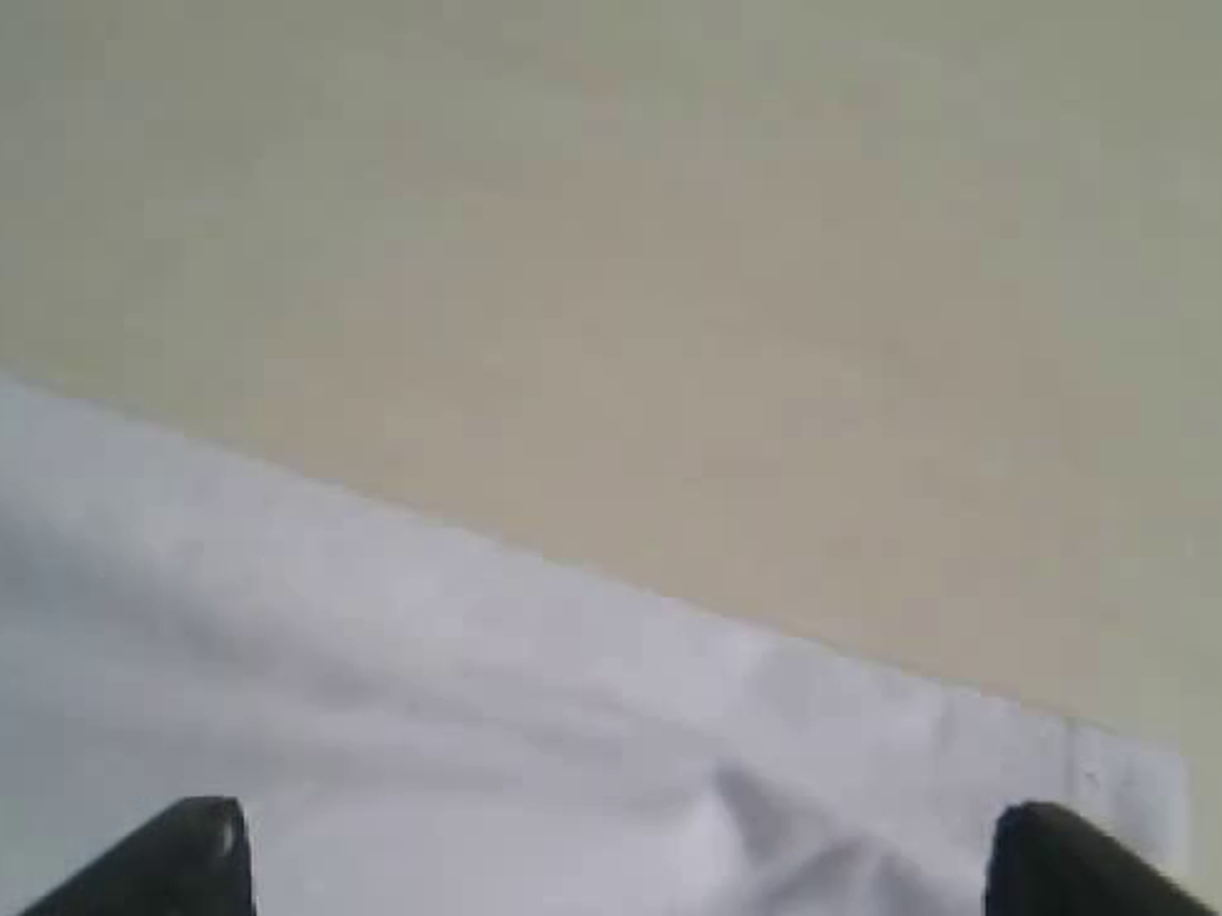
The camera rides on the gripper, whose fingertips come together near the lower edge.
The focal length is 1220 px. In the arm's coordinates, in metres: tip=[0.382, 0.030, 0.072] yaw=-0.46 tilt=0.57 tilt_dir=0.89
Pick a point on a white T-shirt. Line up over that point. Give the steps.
White T-shirt: at (772, 845)
Going straight down, the gripper lands at: (524, 842)
Gap right in the picture ~ 0.045 m
Gap up in the picture ~ 0.000 m
Picture right, in the arm's axes = (cos(yaw), sin(yaw)) = (cos(-0.46), sin(-0.46)) = (0.896, -0.444)
Picture up, in the arm's axes = (-sin(yaw), cos(yaw)) = (0.444, 0.896)
Move = gap right * picture right + gap up * picture up = 0.045 * (0.896, -0.444) + 0.000 * (0.444, 0.896) = (0.040, -0.020) m
New position = tip + move = (0.382, 0.030) + (0.040, -0.020) = (0.422, 0.010) m
Distance to move = sqrt(0.040**2 + (-0.020)**2) = 0.045 m
Lined up before moving (within 0.02 m)? 0.045 >= 0.02, so no
